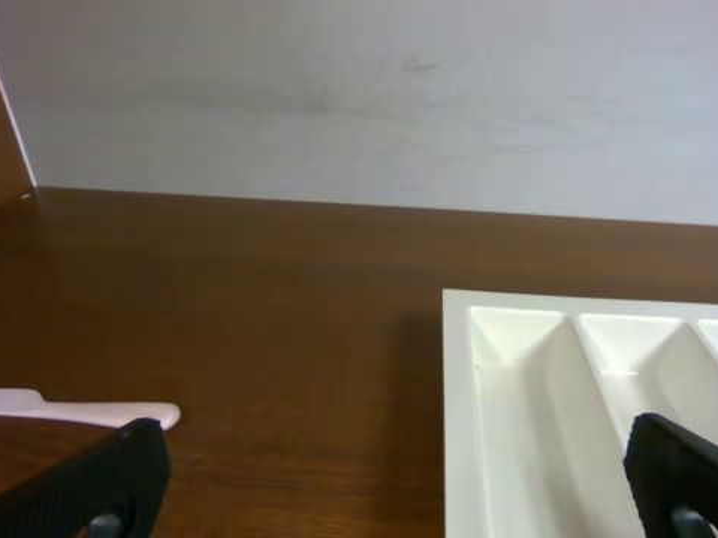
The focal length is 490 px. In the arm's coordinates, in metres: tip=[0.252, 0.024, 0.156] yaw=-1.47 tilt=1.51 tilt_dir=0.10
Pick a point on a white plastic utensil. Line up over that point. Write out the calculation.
White plastic utensil: at (5, 402)
Going straight down, the gripper lands: below the picture
Offset right in the picture ≈ -0.260 m
Offset up in the picture ≈ 0.167 m
Picture right, in the arm's axes = (cos(yaw), sin(yaw)) = (cos(-1.47), sin(-1.47)) = (0.101, -0.995)
Picture up, in the arm's axes = (-sin(yaw), cos(yaw)) = (0.995, 0.101)
Move = offset right * picture right + offset up * picture up = -0.260 * (0.101, -0.995) + 0.167 * (0.995, 0.101) = (0.140, 0.276) m
Target = tip + move = (0.252, 0.024) + (0.140, 0.276) = (0.392, 0.300) m
Length of the move = sqrt(0.140^2 + 0.276^2) = 0.309 m
Lined up before the move (within 0.02 m)? 0.309 >= 0.02, so no
